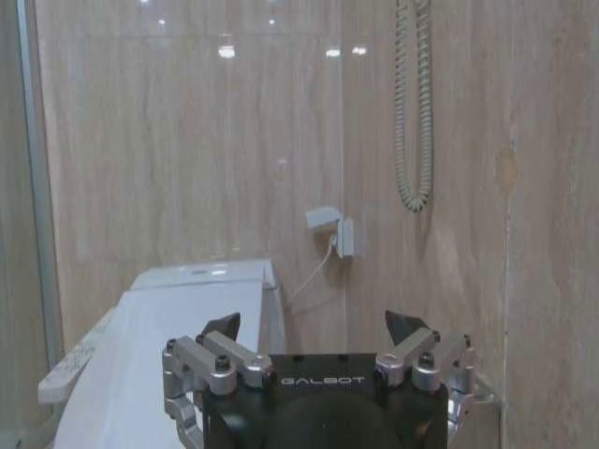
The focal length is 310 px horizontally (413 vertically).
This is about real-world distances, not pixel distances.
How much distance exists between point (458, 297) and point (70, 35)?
4.402ft

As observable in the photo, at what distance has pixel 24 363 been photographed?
101.9 cm

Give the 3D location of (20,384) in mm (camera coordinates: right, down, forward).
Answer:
(-951, 393, 1010)

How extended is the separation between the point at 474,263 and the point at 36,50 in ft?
4.604

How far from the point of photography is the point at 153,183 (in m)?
1.086

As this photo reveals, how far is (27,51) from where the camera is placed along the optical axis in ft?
3.351

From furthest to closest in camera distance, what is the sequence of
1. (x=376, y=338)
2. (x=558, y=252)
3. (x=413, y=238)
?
(x=376, y=338) > (x=413, y=238) > (x=558, y=252)

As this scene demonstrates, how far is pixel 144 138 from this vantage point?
3.542 feet

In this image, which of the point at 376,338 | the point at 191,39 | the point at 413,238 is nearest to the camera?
the point at 413,238

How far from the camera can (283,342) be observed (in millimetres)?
932

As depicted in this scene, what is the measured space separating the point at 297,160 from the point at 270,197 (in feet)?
0.472

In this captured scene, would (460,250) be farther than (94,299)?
No

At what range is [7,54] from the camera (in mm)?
991

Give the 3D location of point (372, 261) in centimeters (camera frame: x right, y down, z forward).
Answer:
(17.7, 6.3, 78.5)

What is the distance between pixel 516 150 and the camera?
0.300 meters

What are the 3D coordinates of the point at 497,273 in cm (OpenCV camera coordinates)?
(20.8, 3.6, 32.4)

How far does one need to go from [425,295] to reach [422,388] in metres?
0.399

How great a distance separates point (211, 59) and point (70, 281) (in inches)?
30.76

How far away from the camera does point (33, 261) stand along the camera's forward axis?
3.400 ft

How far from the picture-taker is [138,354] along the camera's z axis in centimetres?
64.4

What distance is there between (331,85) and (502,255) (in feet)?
2.971

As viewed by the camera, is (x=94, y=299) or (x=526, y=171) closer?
(x=526, y=171)

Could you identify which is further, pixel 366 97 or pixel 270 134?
pixel 270 134
